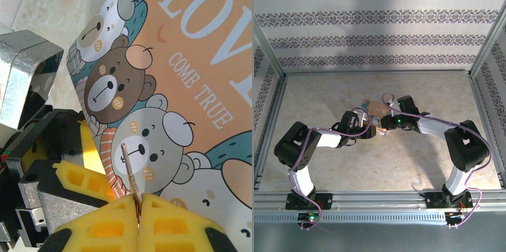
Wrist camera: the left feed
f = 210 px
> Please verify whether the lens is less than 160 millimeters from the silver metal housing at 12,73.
yes
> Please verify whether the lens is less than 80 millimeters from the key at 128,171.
no
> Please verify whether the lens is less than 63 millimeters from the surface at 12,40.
no
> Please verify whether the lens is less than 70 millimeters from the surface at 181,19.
no
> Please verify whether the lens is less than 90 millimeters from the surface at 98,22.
no
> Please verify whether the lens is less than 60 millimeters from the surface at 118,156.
no
